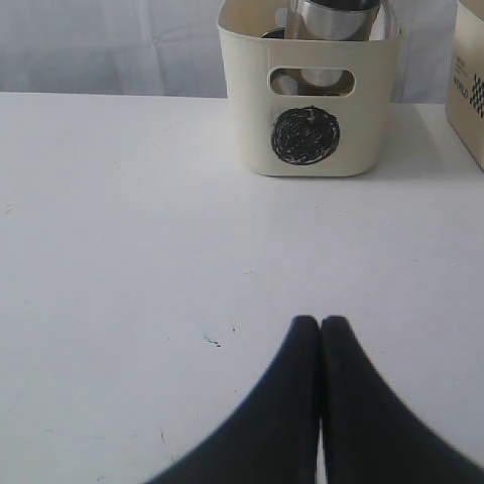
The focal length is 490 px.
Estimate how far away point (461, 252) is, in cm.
42.5
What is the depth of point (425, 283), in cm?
38.9
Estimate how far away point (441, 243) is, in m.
0.434
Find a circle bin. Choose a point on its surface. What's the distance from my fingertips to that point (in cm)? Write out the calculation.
Where the fingertips would meet: pixel (319, 352), depth ~ 12.0 cm
Circle bin: pixel (290, 133), depth ~ 47.8 cm
Forward = object depth - fingertip depth = 47.8 - 12.0 = 35.8 cm
Right of the fingertips ~ -2.3 cm
Down from the fingertips ~ -11.5 cm
Total distance = sqrt(forward**2 + right**2 + down**2) = sqrt(35.8**2 + (-2.3)**2 + (-11.5)**2) = 37.7 cm
